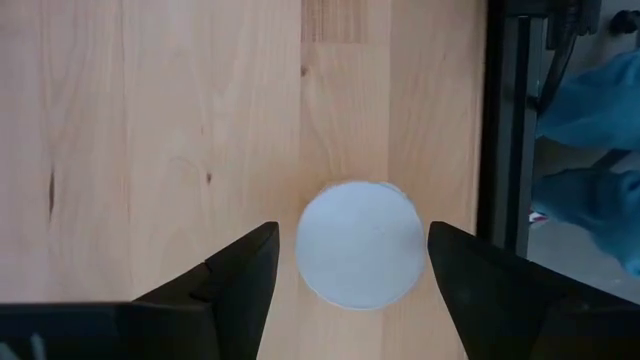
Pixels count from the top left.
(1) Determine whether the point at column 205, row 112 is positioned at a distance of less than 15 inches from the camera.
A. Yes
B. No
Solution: A
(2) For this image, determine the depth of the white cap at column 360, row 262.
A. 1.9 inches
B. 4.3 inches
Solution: B
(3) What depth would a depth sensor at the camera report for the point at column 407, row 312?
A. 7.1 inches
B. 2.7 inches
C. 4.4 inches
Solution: A
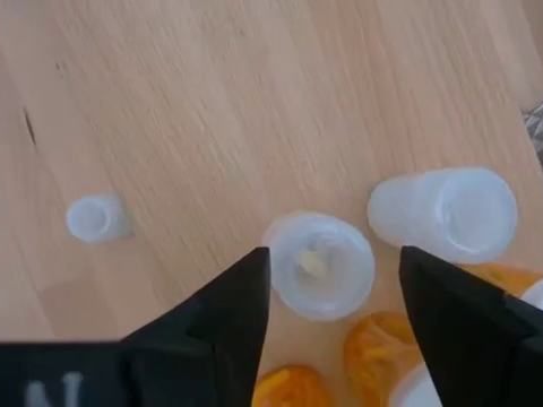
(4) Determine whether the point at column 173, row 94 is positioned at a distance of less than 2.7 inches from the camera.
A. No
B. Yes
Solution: A
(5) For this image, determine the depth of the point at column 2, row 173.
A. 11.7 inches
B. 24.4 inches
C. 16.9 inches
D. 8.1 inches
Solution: A
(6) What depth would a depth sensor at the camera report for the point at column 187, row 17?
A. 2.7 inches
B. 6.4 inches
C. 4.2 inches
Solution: B
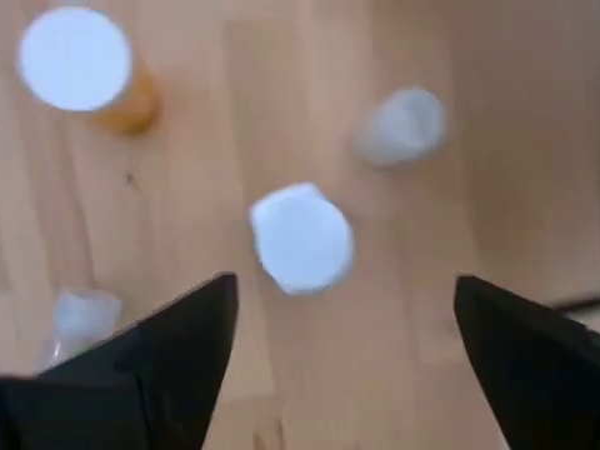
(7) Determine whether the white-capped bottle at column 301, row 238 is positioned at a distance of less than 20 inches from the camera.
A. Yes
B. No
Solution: A
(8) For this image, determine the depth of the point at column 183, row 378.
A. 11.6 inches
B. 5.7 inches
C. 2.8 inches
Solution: C
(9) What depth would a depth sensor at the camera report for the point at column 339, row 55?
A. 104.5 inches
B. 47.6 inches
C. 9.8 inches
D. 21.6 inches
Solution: C
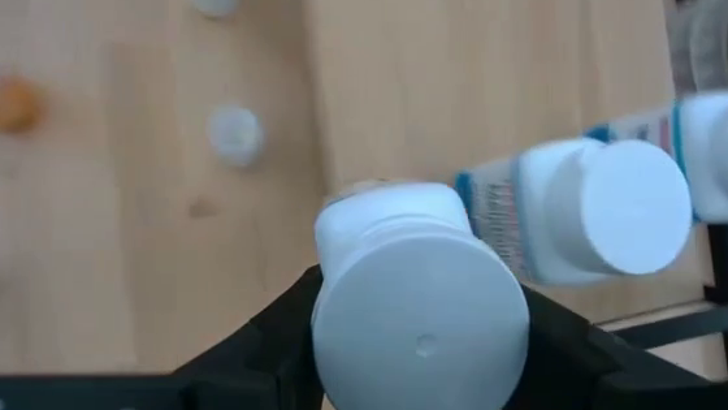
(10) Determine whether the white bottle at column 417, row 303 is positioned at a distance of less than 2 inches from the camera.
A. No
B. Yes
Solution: A
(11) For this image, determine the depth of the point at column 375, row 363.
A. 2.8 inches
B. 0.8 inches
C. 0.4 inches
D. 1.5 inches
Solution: A
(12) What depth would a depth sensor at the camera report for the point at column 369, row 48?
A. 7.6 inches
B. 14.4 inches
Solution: A
